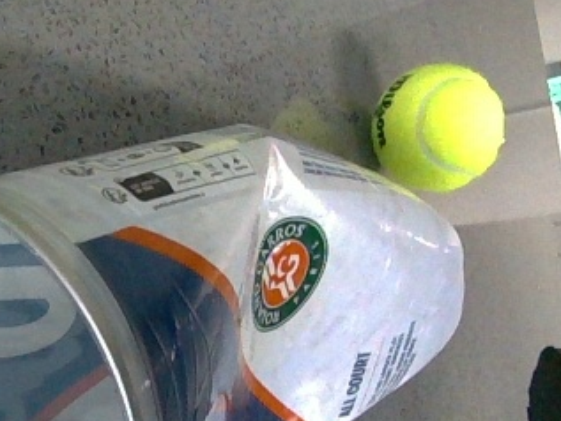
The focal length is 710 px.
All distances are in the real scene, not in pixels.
Prompt: How far is it from the spot at column 122, row 59 over to the spot at column 108, row 45?
Response: 0.7 centimetres

Prompt: please estimate depth for the spot at column 135, row 303
Response: 10.8 centimetres

Prompt: Is the spot at column 108, row 45 or is the spot at column 321, row 80 the farther one from the camera?
Response: the spot at column 321, row 80

